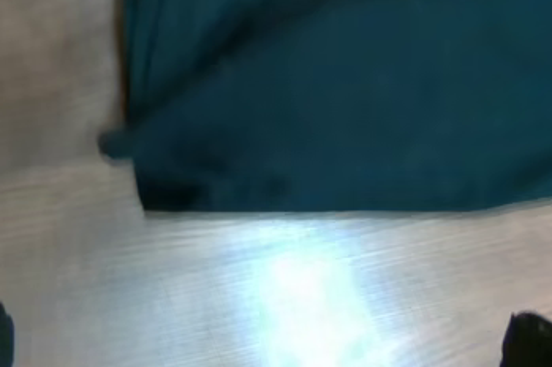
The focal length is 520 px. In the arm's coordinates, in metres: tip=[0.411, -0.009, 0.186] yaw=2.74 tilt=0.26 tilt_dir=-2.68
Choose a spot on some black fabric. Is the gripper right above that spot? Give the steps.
Black fabric: pixel (529, 67)
Going straight down, the gripper lands at: (199, 126)
Gap right in the image ≈ 0.185 m
Gap up in the image ≈ 0.030 m
Image right, in the arm's axes = (cos(yaw), sin(yaw)) = (cos(2.74), sin(2.74)) = (-0.920, 0.391)
Image up, in the arm's axes = (-sin(yaw), cos(yaw)) = (-0.391, -0.920)
Move = gap right × image right + gap up × image up = 0.185 × (-0.920, 0.391) + 0.030 × (-0.391, -0.920) = (-0.182, 0.045) m
Goal = tip + move = (0.411, -0.009) + (-0.182, 0.045) = (0.229, 0.036) m
Length of the move = √((-0.182)² + 0.045²) = 0.187 m
Lined up (within 0.02 m)? 0.187 ≥ 0.02, so no
